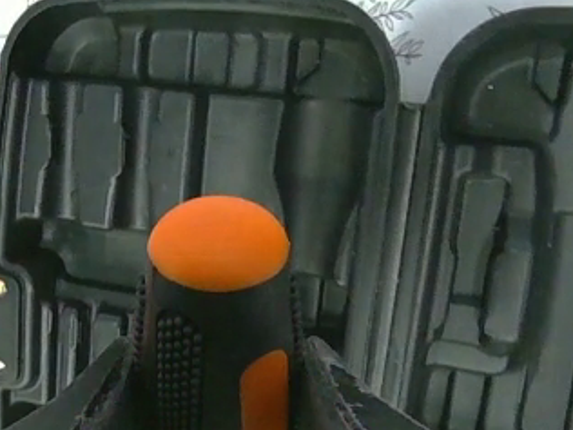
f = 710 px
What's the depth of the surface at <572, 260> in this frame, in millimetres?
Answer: ~226 millimetres
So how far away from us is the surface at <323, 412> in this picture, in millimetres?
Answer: ~103 millimetres
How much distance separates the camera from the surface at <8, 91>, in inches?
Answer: ~9.9 inches
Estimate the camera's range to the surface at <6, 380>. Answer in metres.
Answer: ~0.267 metres
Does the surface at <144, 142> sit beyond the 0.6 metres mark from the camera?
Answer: no
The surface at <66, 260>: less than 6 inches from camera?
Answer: no
